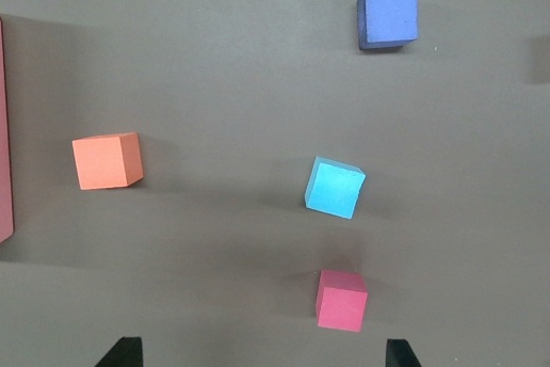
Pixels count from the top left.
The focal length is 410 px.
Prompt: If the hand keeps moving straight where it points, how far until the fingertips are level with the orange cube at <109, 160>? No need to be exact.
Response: 35 cm

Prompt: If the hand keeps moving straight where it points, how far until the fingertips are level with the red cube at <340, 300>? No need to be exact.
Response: 38 cm

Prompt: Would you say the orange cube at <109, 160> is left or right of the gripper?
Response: Left

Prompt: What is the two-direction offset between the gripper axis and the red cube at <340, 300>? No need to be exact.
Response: 7 cm right, 12 cm down

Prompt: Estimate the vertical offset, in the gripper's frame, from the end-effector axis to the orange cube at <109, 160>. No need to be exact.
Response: 7 cm up

